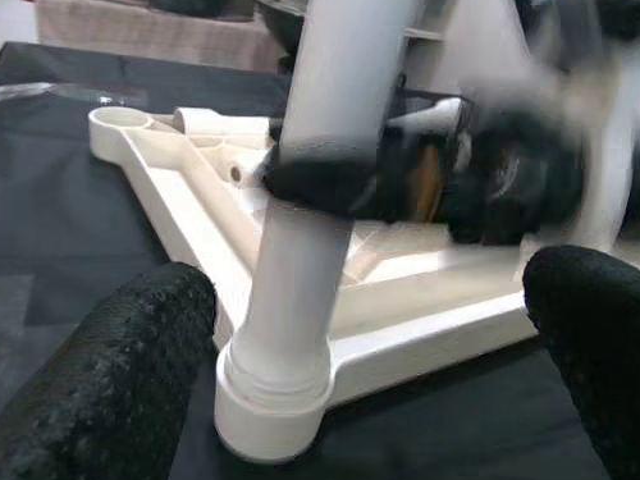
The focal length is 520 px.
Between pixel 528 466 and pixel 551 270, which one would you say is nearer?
pixel 551 270

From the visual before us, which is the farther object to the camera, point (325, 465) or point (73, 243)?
point (73, 243)

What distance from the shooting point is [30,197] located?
15.73 inches

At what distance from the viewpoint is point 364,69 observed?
17.2 centimetres

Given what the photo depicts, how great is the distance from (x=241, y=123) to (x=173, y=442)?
446 mm

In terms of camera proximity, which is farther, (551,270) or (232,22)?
(232,22)

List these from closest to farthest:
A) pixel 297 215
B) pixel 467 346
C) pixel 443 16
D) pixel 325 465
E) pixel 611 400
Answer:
pixel 611 400, pixel 297 215, pixel 325 465, pixel 467 346, pixel 443 16

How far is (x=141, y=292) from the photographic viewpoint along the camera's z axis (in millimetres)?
81

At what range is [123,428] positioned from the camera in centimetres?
6.4

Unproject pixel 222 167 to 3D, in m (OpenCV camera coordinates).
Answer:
(-0.088, -0.067, 0.475)

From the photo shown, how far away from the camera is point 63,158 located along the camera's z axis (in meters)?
0.47

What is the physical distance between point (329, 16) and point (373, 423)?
0.21m

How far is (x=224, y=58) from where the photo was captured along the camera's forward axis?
1060 mm

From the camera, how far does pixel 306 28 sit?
0.585 ft

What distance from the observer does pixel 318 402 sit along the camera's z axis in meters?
0.24

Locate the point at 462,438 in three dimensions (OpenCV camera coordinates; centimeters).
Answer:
(7.9, 11.0, 28.5)

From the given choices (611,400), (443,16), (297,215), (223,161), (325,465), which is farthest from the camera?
(443,16)

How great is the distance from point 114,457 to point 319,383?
7.09 inches

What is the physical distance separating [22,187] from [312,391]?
307mm

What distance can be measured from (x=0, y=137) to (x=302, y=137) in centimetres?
40.1

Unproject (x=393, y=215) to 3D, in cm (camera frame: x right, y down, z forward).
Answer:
(2.7, -0.9, 18.8)

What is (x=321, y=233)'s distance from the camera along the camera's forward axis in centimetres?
19.4

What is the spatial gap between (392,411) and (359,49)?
0.20 m
